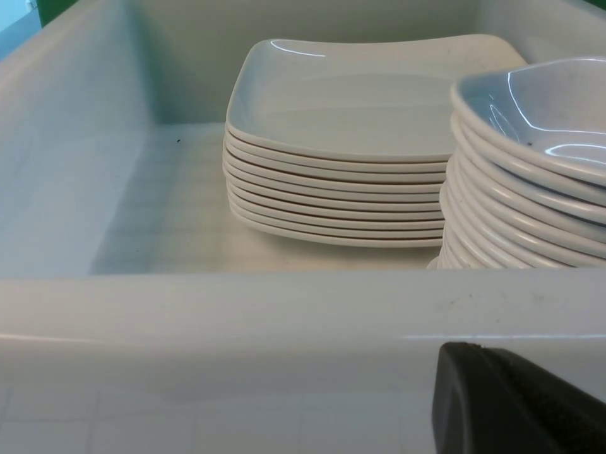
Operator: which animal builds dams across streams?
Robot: The beaver
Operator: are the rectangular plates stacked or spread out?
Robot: They're stacked in a neat pile.
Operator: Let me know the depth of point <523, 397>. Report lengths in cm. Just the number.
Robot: 9.4
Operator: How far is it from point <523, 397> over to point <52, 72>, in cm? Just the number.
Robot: 35.2
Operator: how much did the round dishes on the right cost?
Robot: Can't tell from a photo
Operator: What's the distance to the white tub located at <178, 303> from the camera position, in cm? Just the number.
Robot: 14.4
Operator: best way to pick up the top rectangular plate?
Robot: Grip it gently by the rim
